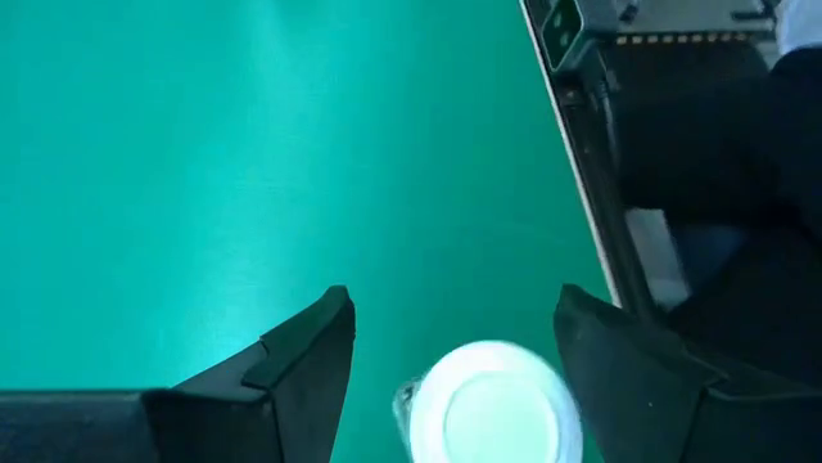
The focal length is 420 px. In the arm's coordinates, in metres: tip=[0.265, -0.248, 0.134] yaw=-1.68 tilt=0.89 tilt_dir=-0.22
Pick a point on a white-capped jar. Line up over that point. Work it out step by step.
White-capped jar: at (496, 404)
Where the gripper would land: (403, 392)
Error right in the image ≈ 0.011 m
Error up in the image ≈ -0.023 m
Image right, in the arm's axes = (cos(yaw), sin(yaw)) = (cos(-1.68), sin(-1.68)) = (-0.109, -0.994)
Image up, in the arm's axes = (-sin(yaw), cos(yaw)) = (0.994, -0.109)
Move = error right × image right + error up × image up = 0.011 × (-0.109, -0.994) + (-0.023) × (0.994, -0.109) = (-0.024, -0.008) m
Goal = tip + move = (0.265, -0.248) + (-0.024, -0.008) = (0.241, -0.256) m
Length of the move = √((-0.024)² + (-0.008)²) = 0.025 m
Lined up to begin with (within 0.02 m)? 0.025 ≥ 0.02, so no
